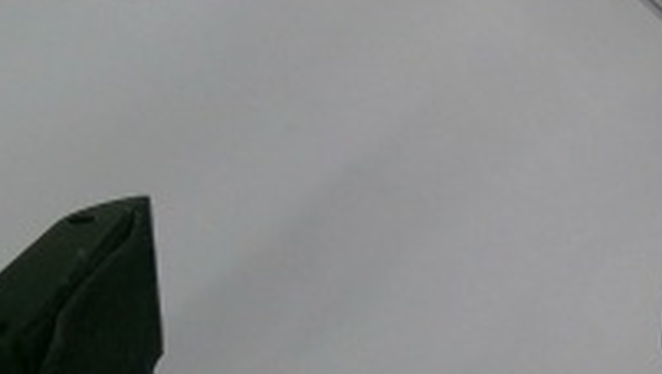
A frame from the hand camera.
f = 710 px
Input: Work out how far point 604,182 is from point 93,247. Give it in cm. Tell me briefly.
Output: Straight line: 23.1 cm.
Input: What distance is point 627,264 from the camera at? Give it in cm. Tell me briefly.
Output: 26.3 cm from the camera.
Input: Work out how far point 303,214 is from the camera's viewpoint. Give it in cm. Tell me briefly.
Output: Estimated at 25.3 cm.
